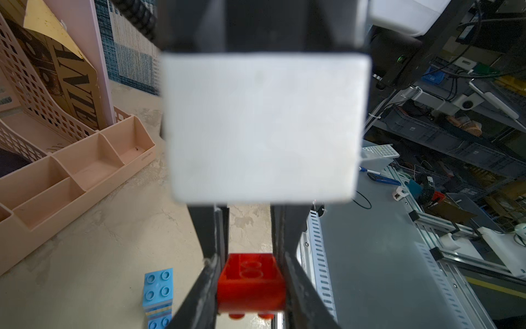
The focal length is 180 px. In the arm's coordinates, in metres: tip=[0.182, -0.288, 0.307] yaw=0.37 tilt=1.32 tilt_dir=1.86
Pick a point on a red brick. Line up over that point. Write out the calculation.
Red brick: pixel (249, 280)
Going straight down, the gripper lands at: (254, 263)
Offset right in the image ~ -0.004 m
Offset up in the image ~ -0.009 m
Image right, in the arm's axes = (cos(yaw), sin(yaw)) = (cos(0.37), sin(0.37)) = (0.932, 0.362)
Image up, in the arm's axes = (-sin(yaw), cos(yaw)) = (-0.362, 0.932)
Move = offset right * image right + offset up * image up = -0.004 * (0.932, 0.362) + (-0.009) * (-0.362, 0.932) = (0.000, -0.010) m
New position = tip + move = (0.182, -0.288) + (0.000, -0.010) = (0.182, -0.298) m
Distance to move = sqrt(0.000**2 + (-0.010)**2) = 0.010 m
Already lined up (within 0.02 m)? 0.010 < 0.02, so yes
